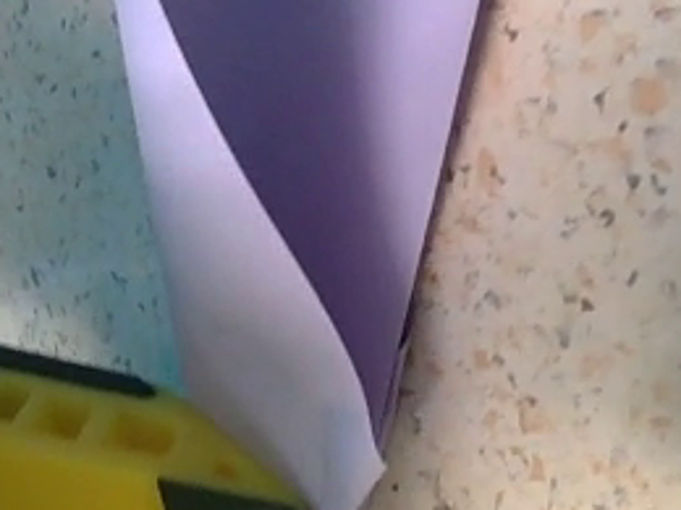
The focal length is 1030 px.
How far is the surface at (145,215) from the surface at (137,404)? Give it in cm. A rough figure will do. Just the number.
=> 4
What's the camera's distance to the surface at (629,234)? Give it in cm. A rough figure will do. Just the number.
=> 11
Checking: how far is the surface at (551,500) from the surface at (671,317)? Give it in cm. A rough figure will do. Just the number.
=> 3
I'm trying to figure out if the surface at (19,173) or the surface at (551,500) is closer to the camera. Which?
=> surface at (551,500)
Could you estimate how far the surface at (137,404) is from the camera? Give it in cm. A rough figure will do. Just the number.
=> 16
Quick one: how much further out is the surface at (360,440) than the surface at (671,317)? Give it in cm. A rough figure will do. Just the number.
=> 3
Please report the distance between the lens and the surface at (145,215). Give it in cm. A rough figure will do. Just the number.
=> 19
